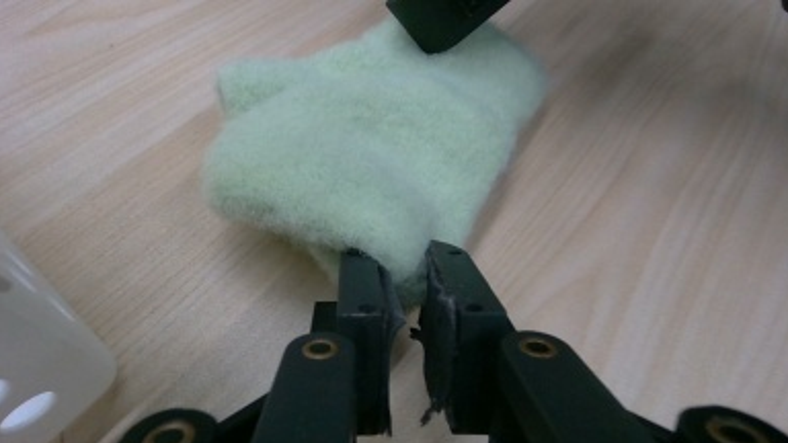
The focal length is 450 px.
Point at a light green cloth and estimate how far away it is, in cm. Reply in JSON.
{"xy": [364, 146], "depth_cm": 10.2}
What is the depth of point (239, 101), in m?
0.110
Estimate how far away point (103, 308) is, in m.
0.114
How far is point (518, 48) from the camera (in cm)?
14.8
